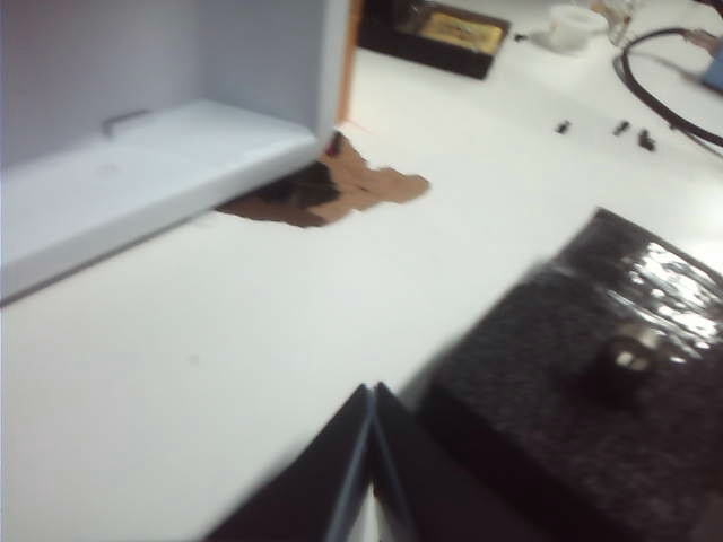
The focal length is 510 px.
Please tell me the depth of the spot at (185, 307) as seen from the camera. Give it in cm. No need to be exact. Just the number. 18
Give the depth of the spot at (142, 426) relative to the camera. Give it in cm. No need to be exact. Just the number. 15
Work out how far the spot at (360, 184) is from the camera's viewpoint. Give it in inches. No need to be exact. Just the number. 10
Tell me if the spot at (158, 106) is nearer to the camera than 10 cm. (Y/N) N
